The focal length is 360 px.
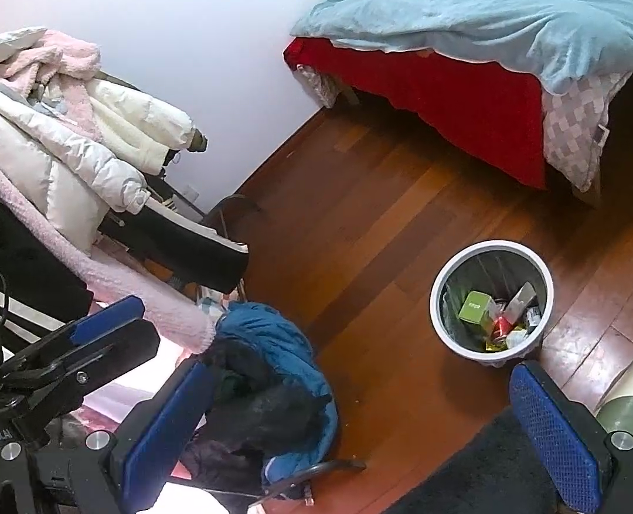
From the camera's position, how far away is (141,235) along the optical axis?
0.87 metres

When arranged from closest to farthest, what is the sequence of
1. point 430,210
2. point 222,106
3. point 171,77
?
point 430,210
point 171,77
point 222,106

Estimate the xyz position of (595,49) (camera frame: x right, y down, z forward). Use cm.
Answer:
(44.3, -34.9, 38.7)

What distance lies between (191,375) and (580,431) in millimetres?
108

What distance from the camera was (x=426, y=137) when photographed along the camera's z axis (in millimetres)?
1318

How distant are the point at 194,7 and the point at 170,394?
5.734 ft

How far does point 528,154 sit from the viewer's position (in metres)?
0.77

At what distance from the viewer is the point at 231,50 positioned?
4.827ft

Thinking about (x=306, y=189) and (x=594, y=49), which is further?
(x=306, y=189)

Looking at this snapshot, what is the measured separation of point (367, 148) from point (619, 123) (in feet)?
3.37

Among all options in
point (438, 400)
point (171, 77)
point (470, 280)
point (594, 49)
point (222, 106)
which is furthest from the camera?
point (222, 106)

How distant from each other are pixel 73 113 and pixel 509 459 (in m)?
1.21

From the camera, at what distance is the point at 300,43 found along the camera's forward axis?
149.6 centimetres

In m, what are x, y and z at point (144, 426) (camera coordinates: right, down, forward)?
(-0.044, 0.041, 0.076)

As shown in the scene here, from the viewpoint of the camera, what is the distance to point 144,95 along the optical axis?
96.6 centimetres

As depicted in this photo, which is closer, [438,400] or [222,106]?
[438,400]

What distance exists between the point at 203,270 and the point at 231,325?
178 mm

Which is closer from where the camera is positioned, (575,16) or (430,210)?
(575,16)

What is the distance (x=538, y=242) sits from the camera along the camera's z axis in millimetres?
842

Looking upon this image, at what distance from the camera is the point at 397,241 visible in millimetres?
1138

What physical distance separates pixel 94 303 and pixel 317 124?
1.50 meters

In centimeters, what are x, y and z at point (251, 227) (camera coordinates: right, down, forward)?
(-30.6, -14.0, 168.6)

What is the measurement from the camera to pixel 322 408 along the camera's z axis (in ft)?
2.77
